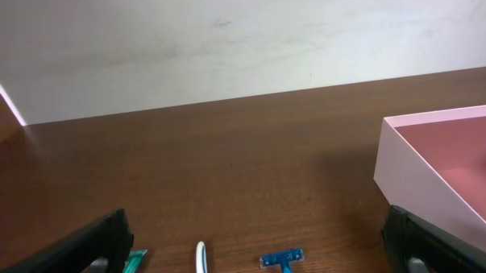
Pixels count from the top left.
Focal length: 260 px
lateral and vertical TCP move to the blue razor - 2.2 centimetres to the right / 15.2 centimetres down
